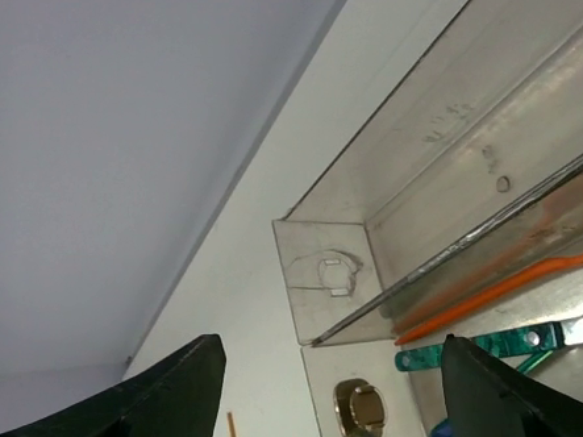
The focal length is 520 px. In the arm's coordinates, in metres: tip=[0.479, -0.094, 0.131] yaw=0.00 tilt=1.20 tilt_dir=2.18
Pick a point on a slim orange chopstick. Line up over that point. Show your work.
Slim orange chopstick: pixel (233, 435)
Going straight down, the gripper lands at: (562, 324)
Gap right in the picture ≈ -0.392 m
Gap up in the picture ≈ -0.144 m
Picture right, in the arm's axes = (cos(yaw), sin(yaw)) = (cos(0.00), sin(0.00)) = (1.000, 0.000)
Picture up, in the arm's axes = (-sin(yaw), cos(yaw)) = (0.000, 1.000)
Move = gap right · picture right + gap up · picture up = -0.392 · (1.000, 0.000) + (-0.144) · (0.000, 1.000) = (-0.392, -0.144) m
New position = tip + move = (0.479, -0.094) + (-0.392, -0.144) = (0.087, -0.238) m
Distance to move = √((-0.392)² + (-0.144)²) = 0.418 m
Lined up to begin with (within 0.02 m)? 0.418 ≥ 0.02, so no
